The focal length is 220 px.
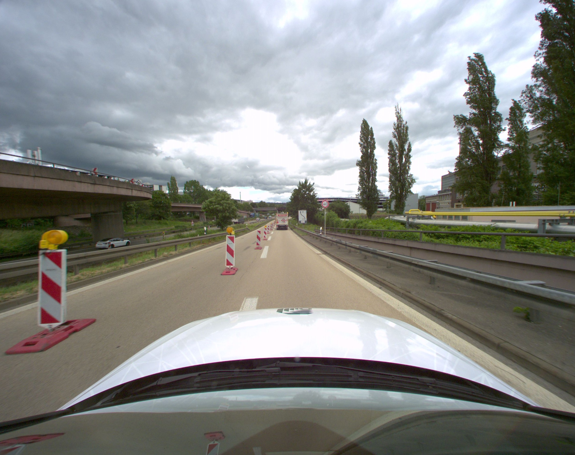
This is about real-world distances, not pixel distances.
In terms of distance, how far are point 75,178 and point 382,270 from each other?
18.3 metres

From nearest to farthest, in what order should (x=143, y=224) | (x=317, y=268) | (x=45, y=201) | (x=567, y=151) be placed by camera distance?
(x=317, y=268) → (x=45, y=201) → (x=567, y=151) → (x=143, y=224)

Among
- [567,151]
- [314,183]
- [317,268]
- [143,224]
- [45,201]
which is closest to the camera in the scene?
[317,268]

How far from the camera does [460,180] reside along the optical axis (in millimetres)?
43028

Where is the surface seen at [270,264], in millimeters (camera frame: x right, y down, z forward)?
(-882, 1555, 8940)

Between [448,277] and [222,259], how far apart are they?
29.2ft

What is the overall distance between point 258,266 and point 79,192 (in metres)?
14.1

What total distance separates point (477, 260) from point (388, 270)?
2239 mm

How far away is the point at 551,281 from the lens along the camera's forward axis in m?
3.57

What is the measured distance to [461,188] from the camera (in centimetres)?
4135

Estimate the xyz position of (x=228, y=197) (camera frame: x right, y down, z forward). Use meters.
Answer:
(-11.78, -5.23, 40.12)

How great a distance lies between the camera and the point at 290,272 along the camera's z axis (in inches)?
288

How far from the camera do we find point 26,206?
48.0 feet

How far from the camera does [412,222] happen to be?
84.7ft

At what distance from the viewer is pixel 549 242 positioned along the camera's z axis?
12419mm

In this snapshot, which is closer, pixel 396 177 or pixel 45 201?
pixel 45 201

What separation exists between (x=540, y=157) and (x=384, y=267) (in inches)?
1478

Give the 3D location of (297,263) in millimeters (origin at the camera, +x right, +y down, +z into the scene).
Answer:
(248, 1536, 9027)

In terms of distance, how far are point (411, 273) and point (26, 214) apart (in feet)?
75.8

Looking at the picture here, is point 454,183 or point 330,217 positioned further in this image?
point 454,183

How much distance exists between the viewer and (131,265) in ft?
27.2

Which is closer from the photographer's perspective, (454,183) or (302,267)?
(302,267)

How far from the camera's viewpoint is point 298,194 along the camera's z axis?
61679 millimetres
